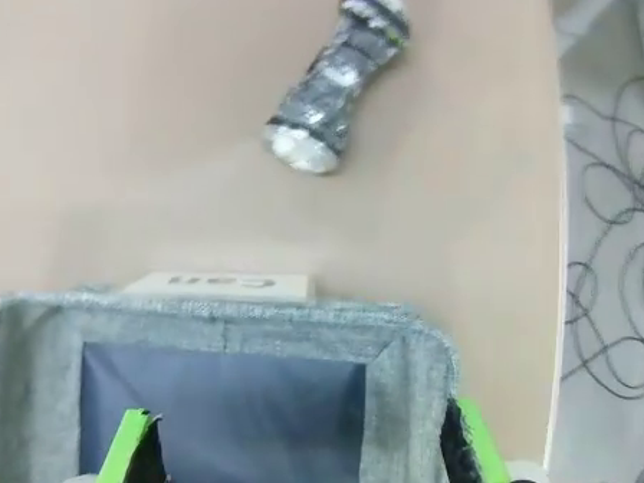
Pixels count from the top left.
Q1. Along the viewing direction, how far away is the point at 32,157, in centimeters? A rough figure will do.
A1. 37

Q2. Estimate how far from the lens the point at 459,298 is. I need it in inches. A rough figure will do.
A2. 14

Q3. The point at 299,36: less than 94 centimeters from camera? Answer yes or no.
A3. yes

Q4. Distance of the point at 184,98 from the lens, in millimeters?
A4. 383

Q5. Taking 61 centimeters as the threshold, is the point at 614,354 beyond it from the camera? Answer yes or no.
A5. yes

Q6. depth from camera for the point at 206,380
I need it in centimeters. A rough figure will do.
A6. 34

